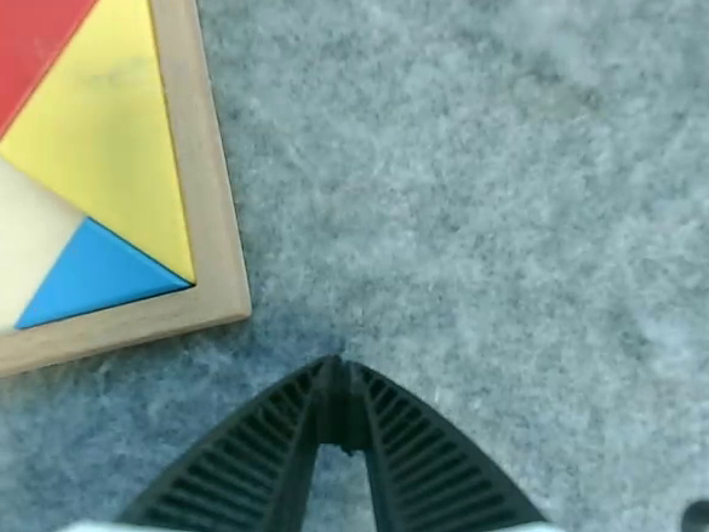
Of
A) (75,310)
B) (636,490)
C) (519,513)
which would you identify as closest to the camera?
(519,513)

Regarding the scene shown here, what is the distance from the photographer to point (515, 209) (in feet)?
0.44

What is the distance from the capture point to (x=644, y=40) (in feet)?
0.44

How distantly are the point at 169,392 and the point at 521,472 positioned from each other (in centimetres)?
8.9

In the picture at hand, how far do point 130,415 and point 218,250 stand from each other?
0.05 meters

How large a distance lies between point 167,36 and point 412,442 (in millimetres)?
120

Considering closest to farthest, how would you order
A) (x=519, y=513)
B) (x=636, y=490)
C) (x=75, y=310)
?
(x=519, y=513) < (x=636, y=490) < (x=75, y=310)

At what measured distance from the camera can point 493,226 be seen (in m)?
0.13

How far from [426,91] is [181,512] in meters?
0.11

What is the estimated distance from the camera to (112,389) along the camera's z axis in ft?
0.47

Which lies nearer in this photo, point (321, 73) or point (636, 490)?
point (636, 490)

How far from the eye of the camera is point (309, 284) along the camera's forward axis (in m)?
0.14

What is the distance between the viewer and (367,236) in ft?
0.45

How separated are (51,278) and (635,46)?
157 millimetres

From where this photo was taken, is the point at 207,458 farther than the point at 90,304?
No

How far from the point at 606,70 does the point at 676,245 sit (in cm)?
4.6

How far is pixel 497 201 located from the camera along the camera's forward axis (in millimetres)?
134

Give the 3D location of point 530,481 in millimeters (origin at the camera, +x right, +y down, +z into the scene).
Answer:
(40, 49, 124)

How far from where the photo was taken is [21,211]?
14.9 centimetres

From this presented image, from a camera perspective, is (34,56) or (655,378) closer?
(655,378)

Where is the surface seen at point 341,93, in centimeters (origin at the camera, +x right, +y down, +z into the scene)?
(-0.3, -4.5, 14.5)

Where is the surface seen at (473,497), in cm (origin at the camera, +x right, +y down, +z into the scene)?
(1.8, 3.6, 8.4)

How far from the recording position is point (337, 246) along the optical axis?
13.9 centimetres
